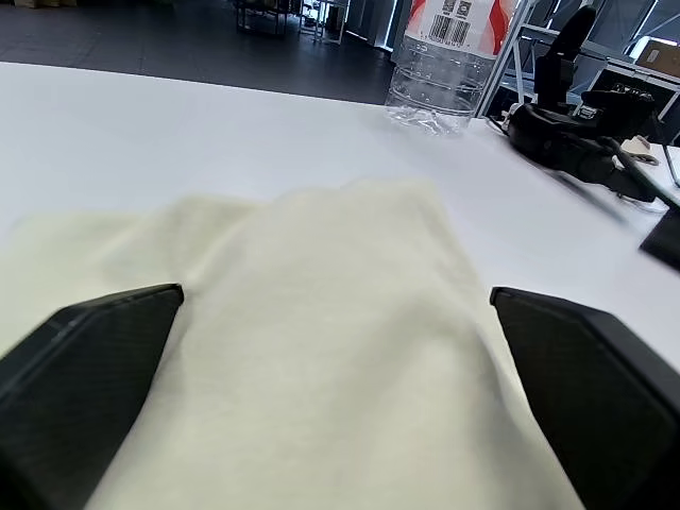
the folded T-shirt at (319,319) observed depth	3.6 inches
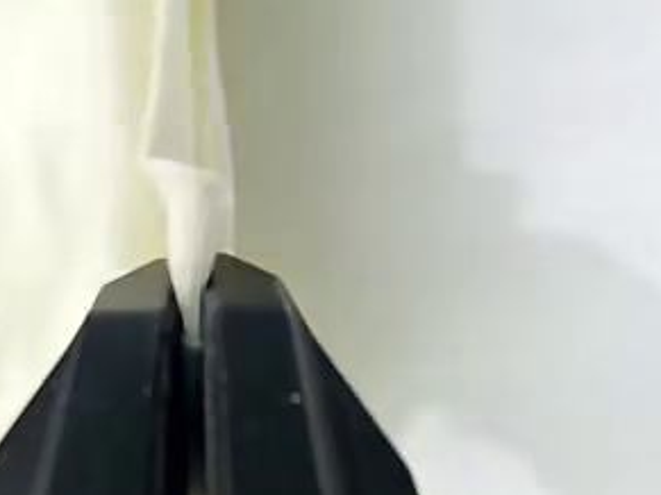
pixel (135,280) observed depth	3.2 inches
